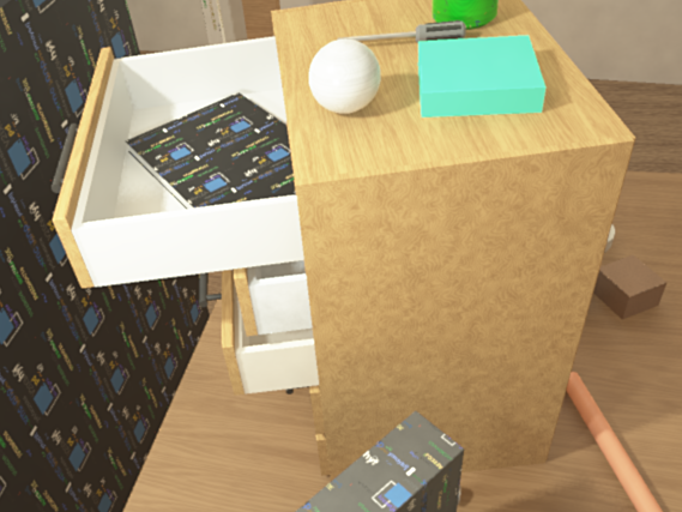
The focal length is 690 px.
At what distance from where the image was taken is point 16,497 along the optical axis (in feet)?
3.688

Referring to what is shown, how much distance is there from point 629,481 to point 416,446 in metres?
0.383

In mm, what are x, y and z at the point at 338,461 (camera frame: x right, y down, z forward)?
(-4, 262, 880)

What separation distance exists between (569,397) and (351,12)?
609mm

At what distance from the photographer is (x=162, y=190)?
2.488ft

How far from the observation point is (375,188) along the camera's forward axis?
601mm

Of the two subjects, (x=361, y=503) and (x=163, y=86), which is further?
(x=163, y=86)

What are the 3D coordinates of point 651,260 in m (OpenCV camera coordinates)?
(0.515, 0.009, 1.213)

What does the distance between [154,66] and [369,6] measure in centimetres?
27.8

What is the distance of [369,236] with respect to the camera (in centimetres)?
63.6

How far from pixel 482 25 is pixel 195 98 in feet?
1.205

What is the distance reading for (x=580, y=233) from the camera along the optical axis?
668mm

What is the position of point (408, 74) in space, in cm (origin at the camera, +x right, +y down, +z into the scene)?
(6.7, -18.4, 71.7)

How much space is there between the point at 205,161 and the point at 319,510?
1.283ft

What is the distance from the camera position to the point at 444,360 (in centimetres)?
76.9

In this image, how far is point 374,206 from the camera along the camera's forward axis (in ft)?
2.015

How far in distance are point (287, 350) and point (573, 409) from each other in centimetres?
47.1

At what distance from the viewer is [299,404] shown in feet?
3.356

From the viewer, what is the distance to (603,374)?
41.04 inches
